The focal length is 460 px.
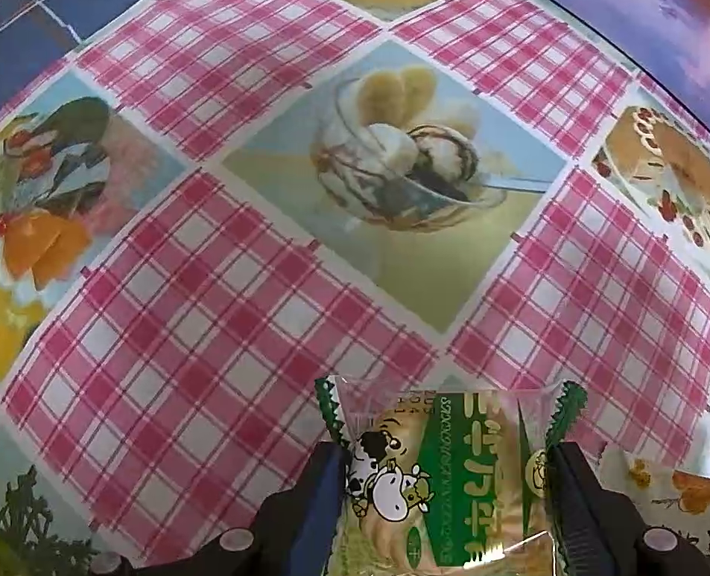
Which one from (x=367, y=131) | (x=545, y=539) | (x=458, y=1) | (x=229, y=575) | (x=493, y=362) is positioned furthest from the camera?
(x=458, y=1)

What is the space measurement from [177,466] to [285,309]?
0.214 feet

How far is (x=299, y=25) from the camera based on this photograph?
0.216 meters

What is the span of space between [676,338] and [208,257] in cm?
20.7

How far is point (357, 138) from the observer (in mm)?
190

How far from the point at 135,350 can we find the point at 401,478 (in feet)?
0.338

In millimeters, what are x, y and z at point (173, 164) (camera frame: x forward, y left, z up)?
(175, 77, 51)

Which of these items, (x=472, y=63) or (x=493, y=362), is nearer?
(x=493, y=362)

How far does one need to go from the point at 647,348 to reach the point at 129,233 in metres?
0.222

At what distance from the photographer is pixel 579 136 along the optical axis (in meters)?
0.211

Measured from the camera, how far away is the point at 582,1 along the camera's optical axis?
0.824 ft

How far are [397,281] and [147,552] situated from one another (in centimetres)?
13.2

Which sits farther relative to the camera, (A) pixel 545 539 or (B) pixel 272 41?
(B) pixel 272 41

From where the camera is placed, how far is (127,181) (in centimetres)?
17.0

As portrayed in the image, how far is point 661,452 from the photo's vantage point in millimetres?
154

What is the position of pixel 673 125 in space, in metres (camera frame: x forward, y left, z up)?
(0.234, -0.201, 0.115)

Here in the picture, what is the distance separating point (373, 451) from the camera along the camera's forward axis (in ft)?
0.342

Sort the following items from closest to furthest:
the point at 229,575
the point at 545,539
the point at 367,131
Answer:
the point at 229,575, the point at 545,539, the point at 367,131

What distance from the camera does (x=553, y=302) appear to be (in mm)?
173

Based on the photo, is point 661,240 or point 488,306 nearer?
point 488,306

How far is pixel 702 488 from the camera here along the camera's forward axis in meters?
0.125

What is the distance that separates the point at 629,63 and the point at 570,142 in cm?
12.8

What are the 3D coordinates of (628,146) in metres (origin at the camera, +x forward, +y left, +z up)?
(0.216, -0.149, 0.085)
